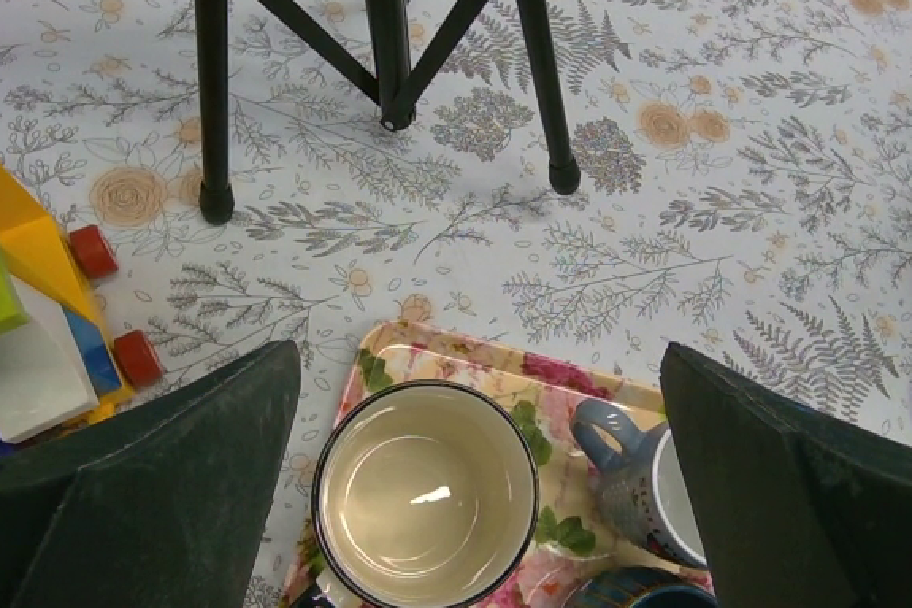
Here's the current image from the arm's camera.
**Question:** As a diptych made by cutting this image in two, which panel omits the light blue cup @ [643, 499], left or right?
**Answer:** left

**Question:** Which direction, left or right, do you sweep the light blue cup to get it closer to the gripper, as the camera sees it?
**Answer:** left

